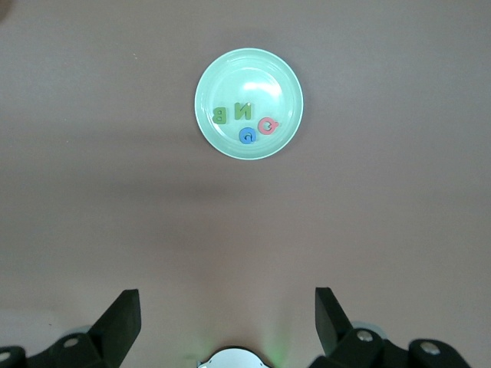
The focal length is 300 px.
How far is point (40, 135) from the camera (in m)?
0.591
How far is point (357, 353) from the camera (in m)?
0.095
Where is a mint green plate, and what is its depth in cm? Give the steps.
Position in the image: (249, 99)
Edge pixels: (248, 48), (248, 159)
Apparent size = 159 - 48 = 111 px
Real size: about 19.8 cm
Distance = focal length * real size / apparent size = 300 * 19.8 / 111 = 53.5 cm
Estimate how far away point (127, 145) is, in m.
0.592
